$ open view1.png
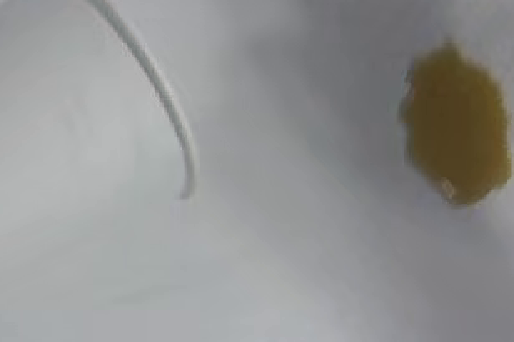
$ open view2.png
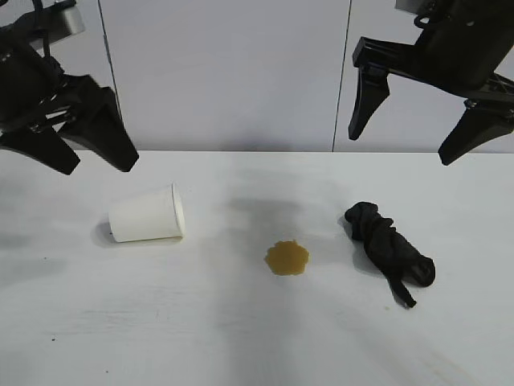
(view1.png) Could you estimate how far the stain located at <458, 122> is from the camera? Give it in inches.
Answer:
11.4
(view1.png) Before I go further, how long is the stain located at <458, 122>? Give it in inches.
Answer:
2.2
